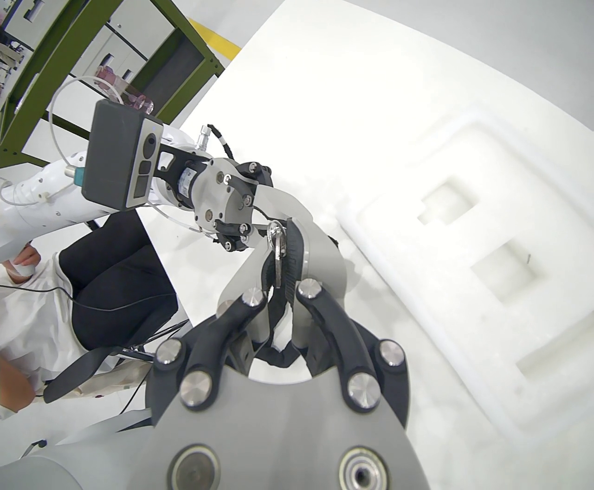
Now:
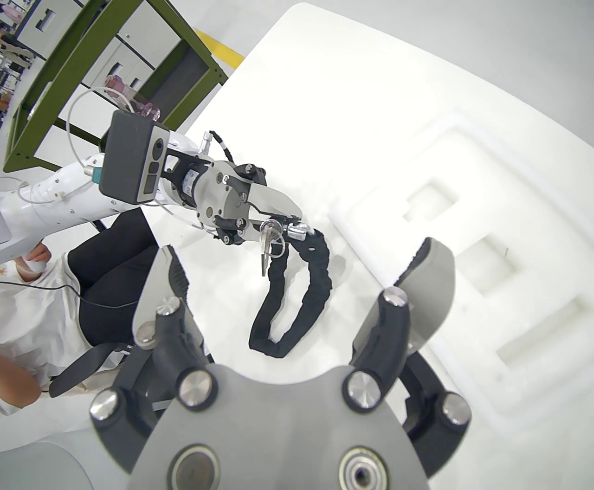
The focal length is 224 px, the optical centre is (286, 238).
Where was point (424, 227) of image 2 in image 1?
[441, 230]
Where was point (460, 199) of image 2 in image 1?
[481, 201]
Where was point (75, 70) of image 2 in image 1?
[63, 61]
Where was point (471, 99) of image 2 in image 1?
[488, 92]
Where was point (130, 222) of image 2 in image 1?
[123, 221]
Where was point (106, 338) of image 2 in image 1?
[101, 342]
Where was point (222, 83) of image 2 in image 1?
[218, 75]
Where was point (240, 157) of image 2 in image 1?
[239, 152]
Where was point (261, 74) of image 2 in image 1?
[261, 63]
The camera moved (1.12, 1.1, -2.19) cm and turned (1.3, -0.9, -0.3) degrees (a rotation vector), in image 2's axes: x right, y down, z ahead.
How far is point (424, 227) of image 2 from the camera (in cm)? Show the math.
Same point in image 1: (441, 230)
Lens distortion: too large to triangulate
Estimated depth ≈ 25.5 cm
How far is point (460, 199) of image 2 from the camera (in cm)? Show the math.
Same point in image 1: (481, 201)
Lens distortion: too large to triangulate
Estimated depth ≈ 24.4 cm
